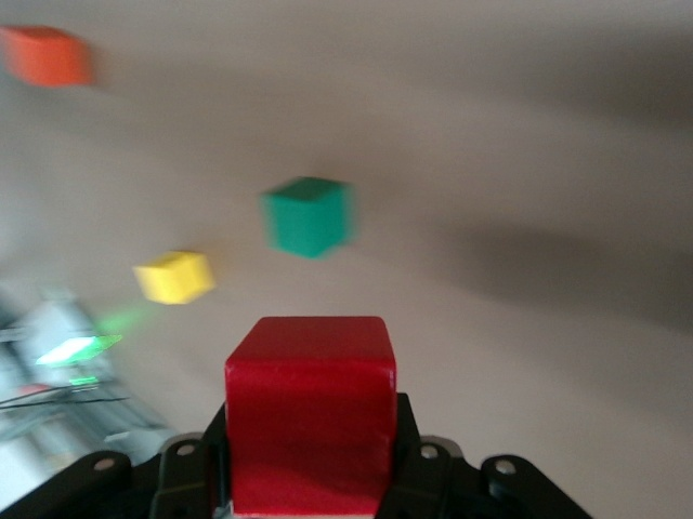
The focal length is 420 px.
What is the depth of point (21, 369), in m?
0.806
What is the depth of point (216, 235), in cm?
48.1
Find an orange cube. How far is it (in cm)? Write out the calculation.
Position in the image: (44, 56)
Opposite edges: (46, 27), (46, 85)
Span in the image = 85 − 27 = 58 px
Actual span ≈ 6.7 cm
Depth = focal length × actual span ÷ span in the image = 420 × 6.7 ÷ 58 = 48.5 cm
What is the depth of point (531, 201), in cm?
26.2
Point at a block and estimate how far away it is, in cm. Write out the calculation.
Position in the image: (311, 391)
Opposite edges: (227, 416), (395, 416)
Span in the image = 395 − 227 = 168 px
Actual span ≈ 5.0 cm
Depth = focal length × actual span ÷ span in the image = 420 × 5.0 ÷ 168 = 12.5 cm
